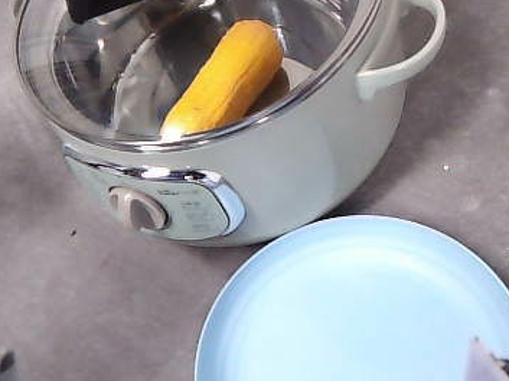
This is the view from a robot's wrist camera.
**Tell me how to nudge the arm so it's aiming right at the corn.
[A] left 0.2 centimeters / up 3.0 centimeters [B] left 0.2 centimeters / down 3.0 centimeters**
A

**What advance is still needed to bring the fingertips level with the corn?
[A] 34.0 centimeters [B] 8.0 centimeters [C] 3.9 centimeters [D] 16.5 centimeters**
A

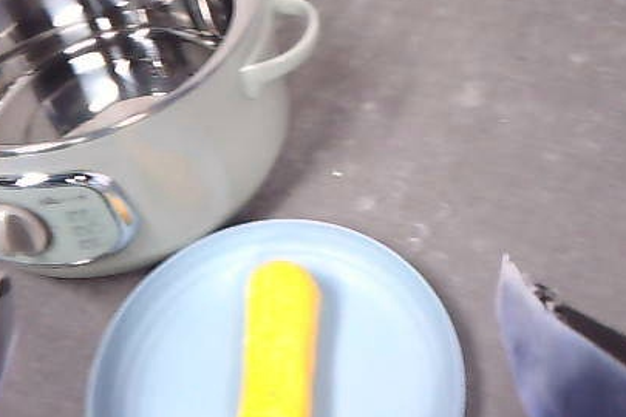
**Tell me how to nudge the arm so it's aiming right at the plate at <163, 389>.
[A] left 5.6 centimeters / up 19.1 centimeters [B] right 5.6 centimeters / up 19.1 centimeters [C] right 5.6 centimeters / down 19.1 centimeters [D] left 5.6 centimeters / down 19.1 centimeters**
D

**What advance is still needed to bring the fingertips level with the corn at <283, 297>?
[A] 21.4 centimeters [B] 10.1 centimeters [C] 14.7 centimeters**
A

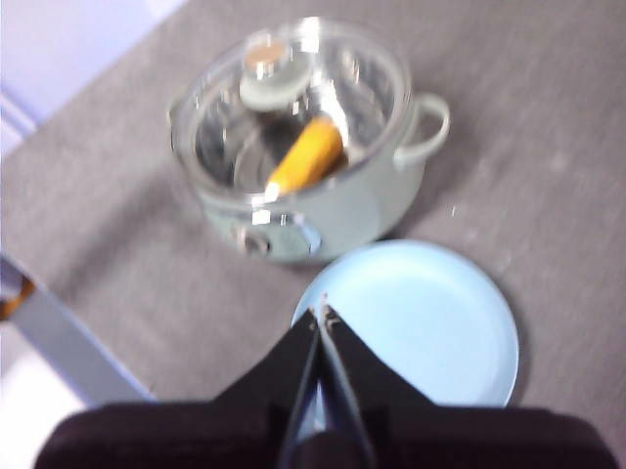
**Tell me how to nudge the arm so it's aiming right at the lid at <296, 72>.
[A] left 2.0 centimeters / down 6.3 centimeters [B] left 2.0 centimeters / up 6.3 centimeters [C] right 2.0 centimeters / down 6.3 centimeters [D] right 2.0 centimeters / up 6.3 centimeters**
B

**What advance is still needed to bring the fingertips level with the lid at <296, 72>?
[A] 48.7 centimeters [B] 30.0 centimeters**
B

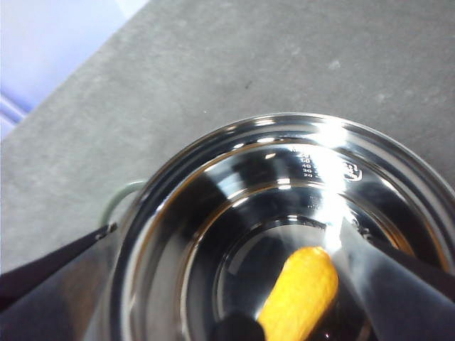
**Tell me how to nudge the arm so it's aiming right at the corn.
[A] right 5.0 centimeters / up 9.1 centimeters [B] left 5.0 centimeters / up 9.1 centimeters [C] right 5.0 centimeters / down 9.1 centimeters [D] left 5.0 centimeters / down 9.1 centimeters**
C

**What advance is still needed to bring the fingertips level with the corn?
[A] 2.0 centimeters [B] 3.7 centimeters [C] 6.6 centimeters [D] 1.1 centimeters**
C

